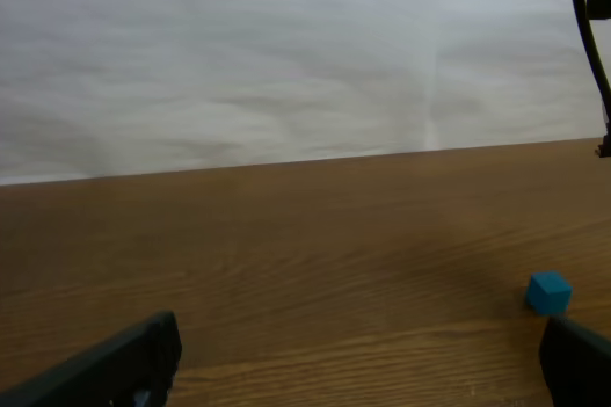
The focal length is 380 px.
The arm's lateral step to align the jaws with the blue cube is 15.7 cm right.
Moving straight along its axis, the tool tip reaches the level of the blue cube after 19.5 cm.
